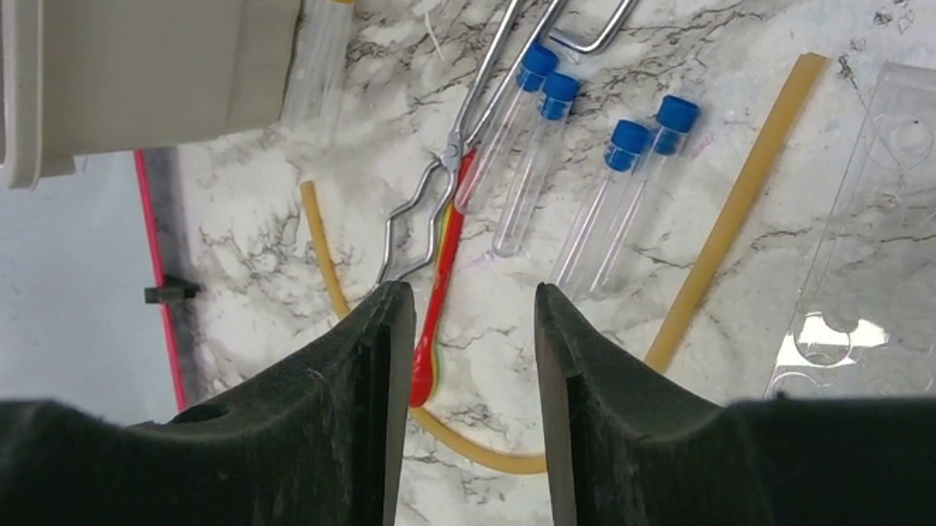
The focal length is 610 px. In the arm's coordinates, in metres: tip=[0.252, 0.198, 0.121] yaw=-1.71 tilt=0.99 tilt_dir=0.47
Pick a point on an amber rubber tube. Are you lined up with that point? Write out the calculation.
Amber rubber tube: pixel (740, 210)
Going straight down, the gripper lands at: (670, 243)
Gap right in the image ≈ 0.025 m
Gap up in the image ≈ 0.015 m
Image right, in the arm's axes = (cos(yaw), sin(yaw)) = (cos(-1.71), sin(-1.71)) = (-0.139, -0.990)
Image up, in the arm's axes = (-sin(yaw), cos(yaw)) = (0.990, -0.139)
Move = gap right × image right + gap up × image up = 0.025 × (-0.139, -0.990) + 0.015 × (0.990, -0.139) = (0.011, -0.027) m
New position = tip + move = (0.252, 0.198) + (0.011, -0.027) = (0.263, 0.171) m
Distance to move = √(0.011² + (-0.027)²) = 0.029 m
Lined up (within 0.02 m)? 0.029 ≥ 0.02, so no
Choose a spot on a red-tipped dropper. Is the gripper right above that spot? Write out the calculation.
Red-tipped dropper: pixel (441, 286)
Going straight down, the gripper lands at: (670, 243)
Gap right in the image ≈ -0.118 m
Gap up in the image ≈ -0.032 m
Image right, in the arm's axes = (cos(yaw), sin(yaw)) = (cos(-1.71), sin(-1.71)) = (-0.139, -0.990)
Image up, in the arm's axes = (-sin(yaw), cos(yaw)) = (0.990, -0.139)
Move = gap right × image right + gap up × image up = -0.118 × (-0.139, -0.990) + (-0.032) × (0.990, -0.139) = (-0.015, 0.121) m
New position = tip + move = (0.252, 0.198) + (-0.015, 0.121) = (0.237, 0.319) m
Distance to move = √((-0.015)² + 0.121²) = 0.122 m
Lined up (within 0.02 m)? 0.122 ≥ 0.02, so no
